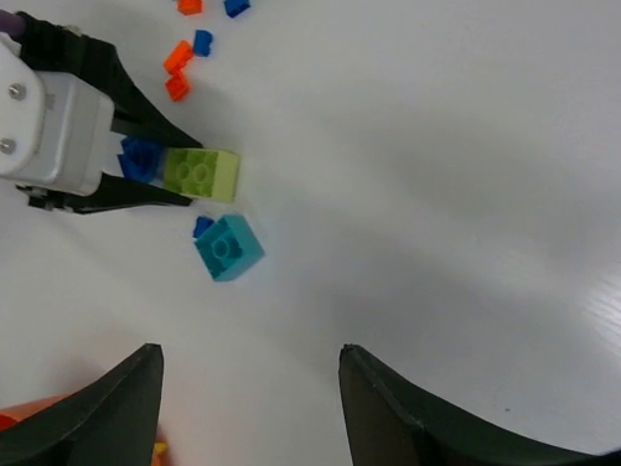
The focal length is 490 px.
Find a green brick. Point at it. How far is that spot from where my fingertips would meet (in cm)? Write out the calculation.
Where the fingertips would meet: pixel (250, 354), depth ~ 14.9 cm
Green brick: pixel (196, 172), depth ~ 32.1 cm
Forward = object depth - fingertip depth = 32.1 - 14.9 = 17.2 cm
Right of the fingertips ~ -3.9 cm
Down from the fingertips ~ -9.4 cm
Distance = sqrt(forward**2 + right**2 + down**2) = sqrt(17.2**2 + (-3.9)**2 + (-9.4)**2) = 20.0 cm
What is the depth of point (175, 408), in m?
0.37
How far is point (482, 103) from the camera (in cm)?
24.8
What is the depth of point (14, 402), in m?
0.48
